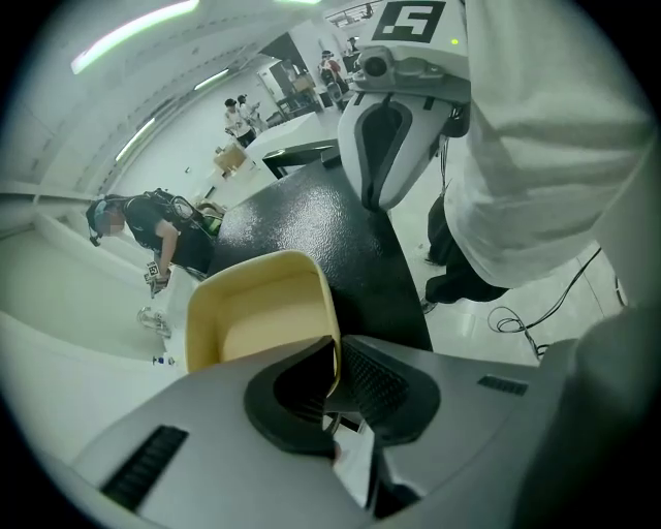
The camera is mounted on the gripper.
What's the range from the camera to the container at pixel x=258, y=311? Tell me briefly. Roughly 16.2 cm.
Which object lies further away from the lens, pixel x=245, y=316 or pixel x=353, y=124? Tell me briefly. Pixel x=245, y=316 is the farther one.
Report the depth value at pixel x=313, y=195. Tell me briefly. Around 22.8 cm.
